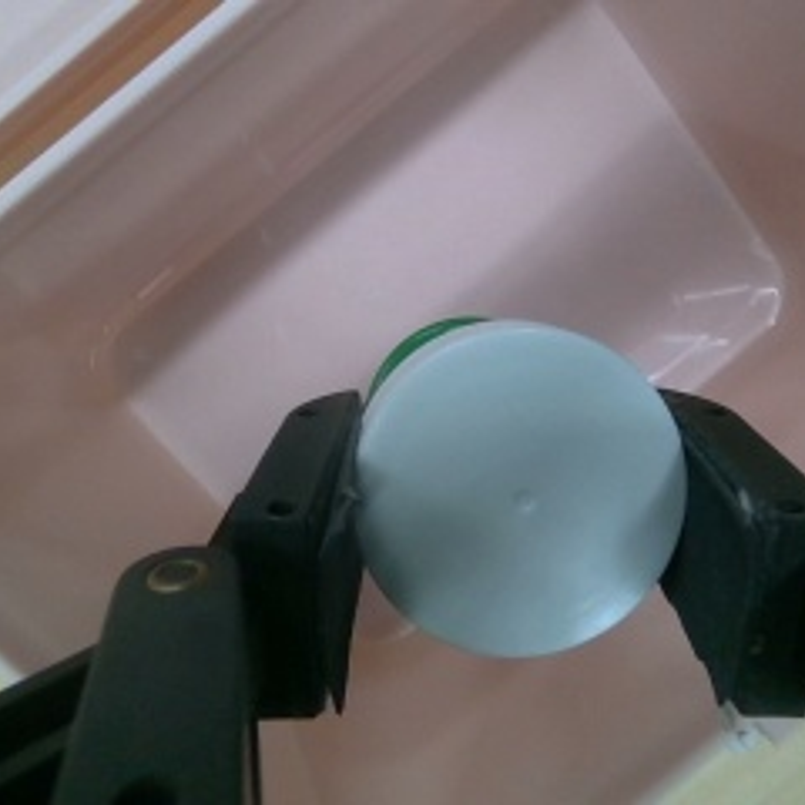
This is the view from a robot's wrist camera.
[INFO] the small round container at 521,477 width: 4.1 centimeters.
